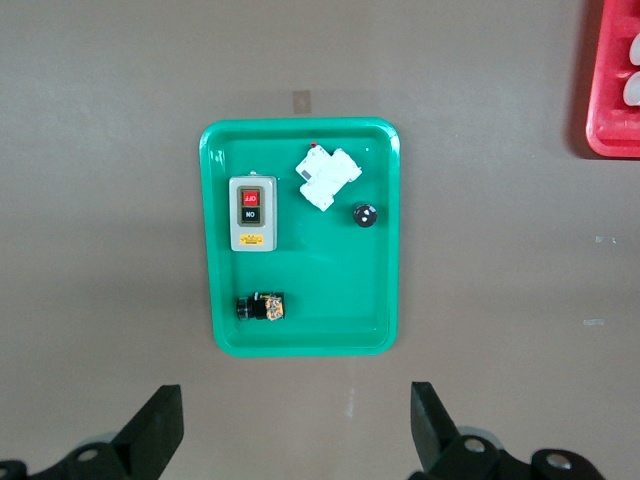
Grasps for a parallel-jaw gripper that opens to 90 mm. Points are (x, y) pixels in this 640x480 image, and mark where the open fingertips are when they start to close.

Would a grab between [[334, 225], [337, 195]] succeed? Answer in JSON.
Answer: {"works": false, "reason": "misses"}

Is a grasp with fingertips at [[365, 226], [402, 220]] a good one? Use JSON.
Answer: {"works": false, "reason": "finger_hits_object"}

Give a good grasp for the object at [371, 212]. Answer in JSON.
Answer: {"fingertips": [[348, 224], [377, 201]]}

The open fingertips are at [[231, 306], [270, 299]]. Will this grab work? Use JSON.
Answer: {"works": false, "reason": "finger_hits_object"}

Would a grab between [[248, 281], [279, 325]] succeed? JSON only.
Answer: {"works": true}

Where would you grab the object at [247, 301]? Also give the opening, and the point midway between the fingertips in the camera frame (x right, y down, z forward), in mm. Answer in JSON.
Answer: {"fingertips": [[261, 323], [263, 282]], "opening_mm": 64, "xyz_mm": [-89, 86, 568]}

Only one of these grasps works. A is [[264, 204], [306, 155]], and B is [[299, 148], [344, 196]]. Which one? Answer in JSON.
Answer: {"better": "B", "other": "finger_hits_object"}

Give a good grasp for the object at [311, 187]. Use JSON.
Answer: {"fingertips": [[295, 160], [356, 187]]}

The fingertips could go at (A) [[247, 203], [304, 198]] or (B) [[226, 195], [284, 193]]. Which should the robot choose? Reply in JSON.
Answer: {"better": "B", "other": "finger_hits_object"}

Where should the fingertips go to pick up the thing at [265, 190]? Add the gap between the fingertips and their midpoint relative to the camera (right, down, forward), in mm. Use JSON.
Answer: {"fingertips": [[227, 211], [285, 212]], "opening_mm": 78, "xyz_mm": [-91, -44, 527]}

